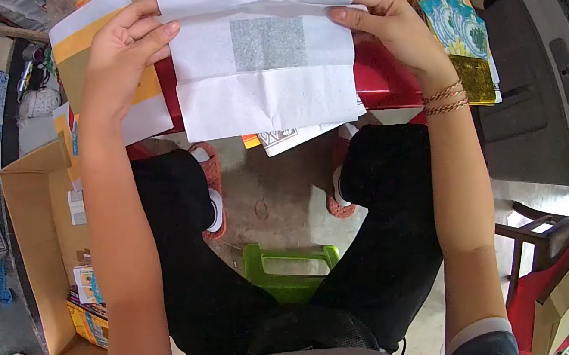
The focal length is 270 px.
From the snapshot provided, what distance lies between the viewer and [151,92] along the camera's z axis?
25.6 cm

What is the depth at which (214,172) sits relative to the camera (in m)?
0.725

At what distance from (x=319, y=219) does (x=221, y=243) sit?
0.298 meters

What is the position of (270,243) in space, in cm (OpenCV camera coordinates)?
(-3.9, 19.5, 77.1)

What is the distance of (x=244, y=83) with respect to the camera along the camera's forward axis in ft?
0.816

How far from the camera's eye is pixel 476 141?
23.2 centimetres

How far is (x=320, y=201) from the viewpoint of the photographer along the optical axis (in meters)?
0.774

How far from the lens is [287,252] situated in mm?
780

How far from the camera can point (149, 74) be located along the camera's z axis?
0.247 meters

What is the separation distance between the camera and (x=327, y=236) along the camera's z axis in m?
0.788

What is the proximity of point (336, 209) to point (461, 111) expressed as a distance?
566 mm

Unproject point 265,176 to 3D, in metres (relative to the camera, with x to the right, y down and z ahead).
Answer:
(-0.056, -0.004, 0.773)

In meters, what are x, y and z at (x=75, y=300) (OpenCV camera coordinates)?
(-0.725, 0.430, 0.639)

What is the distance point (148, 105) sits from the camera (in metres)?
0.261
